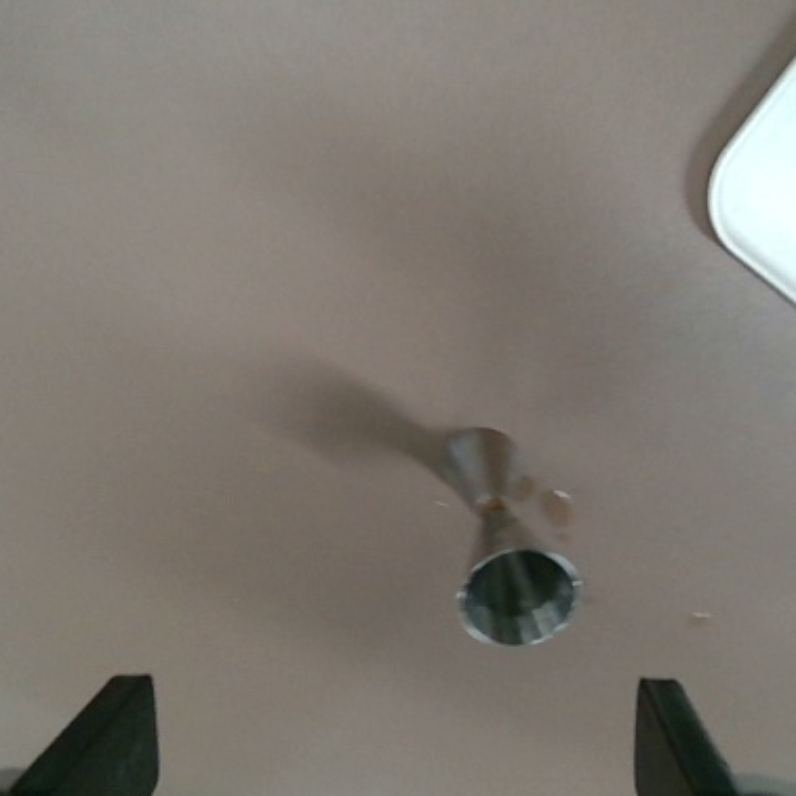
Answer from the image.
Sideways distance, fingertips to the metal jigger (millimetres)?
Right: 41 millimeters
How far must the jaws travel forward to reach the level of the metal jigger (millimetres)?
175 millimeters
